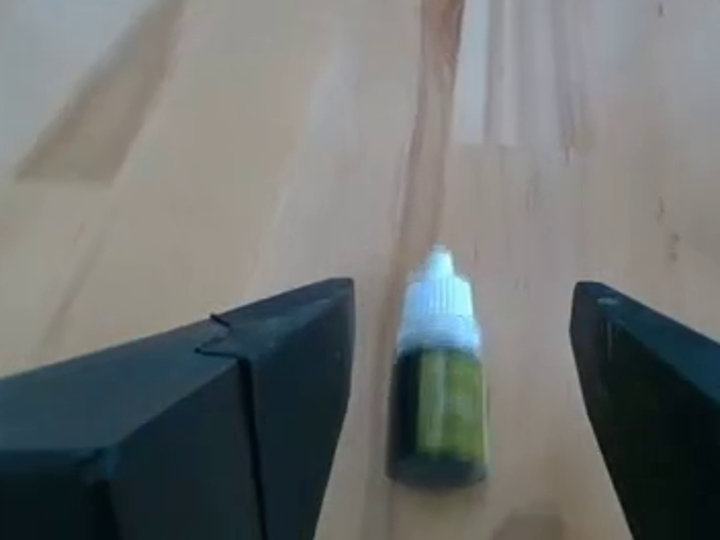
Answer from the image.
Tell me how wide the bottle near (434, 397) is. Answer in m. 0.018 m
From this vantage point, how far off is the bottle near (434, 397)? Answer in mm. 129 mm
